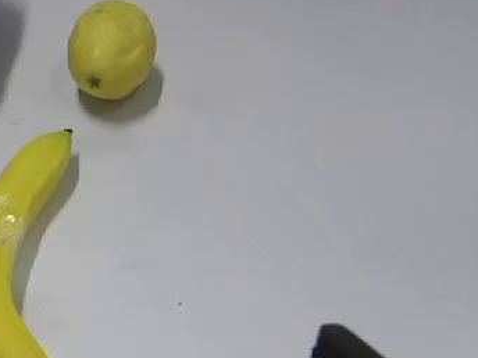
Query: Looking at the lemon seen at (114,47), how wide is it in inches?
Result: 2.4 inches
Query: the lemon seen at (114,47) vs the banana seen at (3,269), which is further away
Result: the lemon
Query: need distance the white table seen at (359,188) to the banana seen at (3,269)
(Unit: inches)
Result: 9.2 inches
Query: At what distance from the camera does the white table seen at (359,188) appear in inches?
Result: 17.4 inches
